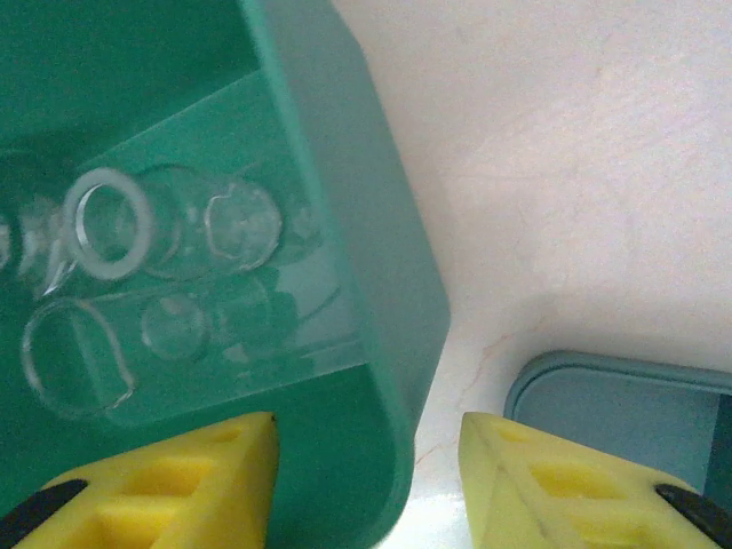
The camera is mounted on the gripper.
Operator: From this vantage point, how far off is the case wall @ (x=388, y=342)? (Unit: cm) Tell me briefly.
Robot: Around 8.1 centimeters.
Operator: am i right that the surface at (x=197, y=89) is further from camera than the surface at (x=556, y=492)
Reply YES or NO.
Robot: YES
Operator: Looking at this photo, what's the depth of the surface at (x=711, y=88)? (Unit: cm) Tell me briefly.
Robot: Somewhere near 15.9 centimeters.
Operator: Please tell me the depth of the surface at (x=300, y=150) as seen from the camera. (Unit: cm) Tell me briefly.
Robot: Roughly 7.7 centimeters from the viewpoint.
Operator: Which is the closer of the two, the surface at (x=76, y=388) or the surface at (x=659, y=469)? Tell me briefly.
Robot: The surface at (x=659, y=469), by the look of it.
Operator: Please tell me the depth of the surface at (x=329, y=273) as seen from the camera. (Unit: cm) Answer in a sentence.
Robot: I'd say 20.4 centimeters.
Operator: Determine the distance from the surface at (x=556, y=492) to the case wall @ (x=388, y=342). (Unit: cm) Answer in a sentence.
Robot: It's about 3.6 centimeters.
